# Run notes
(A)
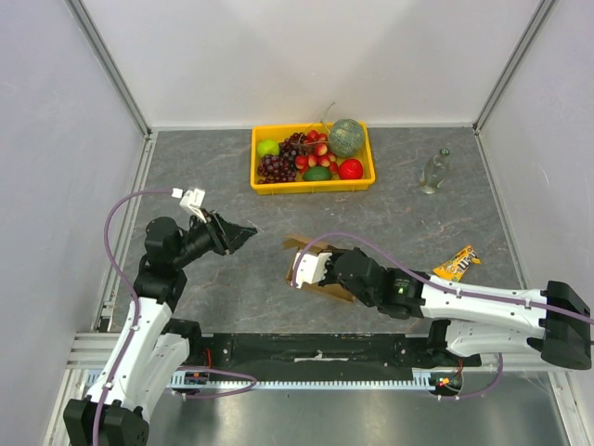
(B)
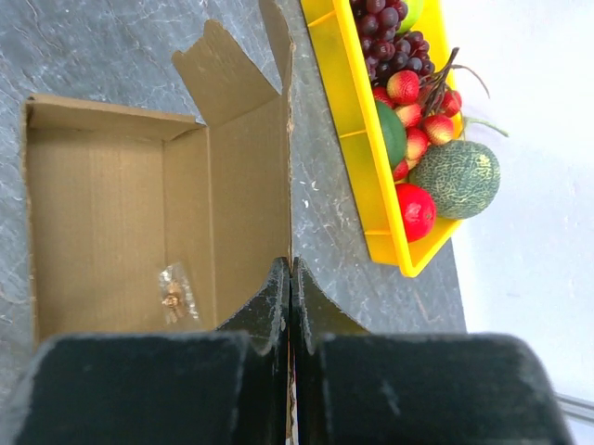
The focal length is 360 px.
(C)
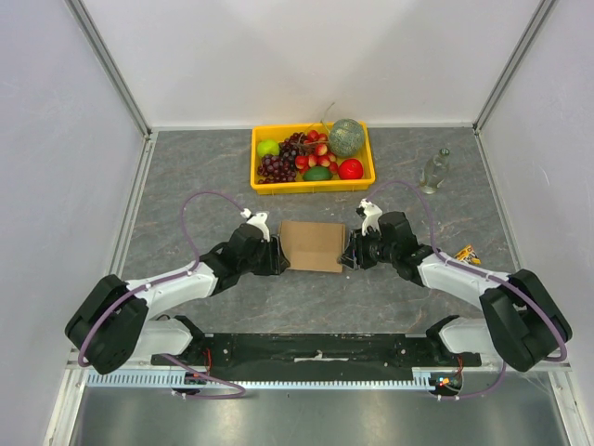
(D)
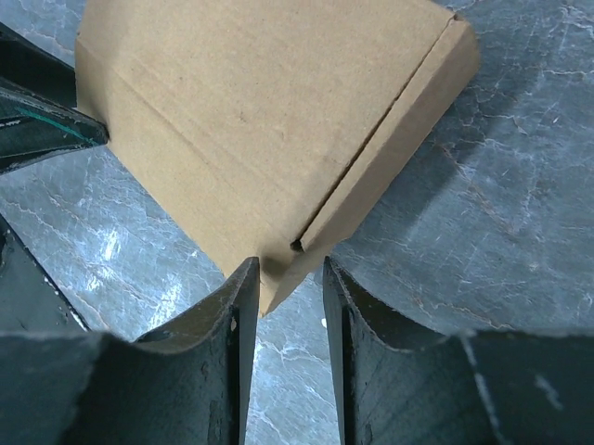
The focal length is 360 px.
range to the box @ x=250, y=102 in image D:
0.140 metres.
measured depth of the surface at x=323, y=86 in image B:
0.421 metres.
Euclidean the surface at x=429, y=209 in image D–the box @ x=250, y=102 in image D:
0.091 metres.
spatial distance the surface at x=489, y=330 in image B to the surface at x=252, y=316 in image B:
0.779 metres.
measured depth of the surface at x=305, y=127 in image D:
0.128 metres.
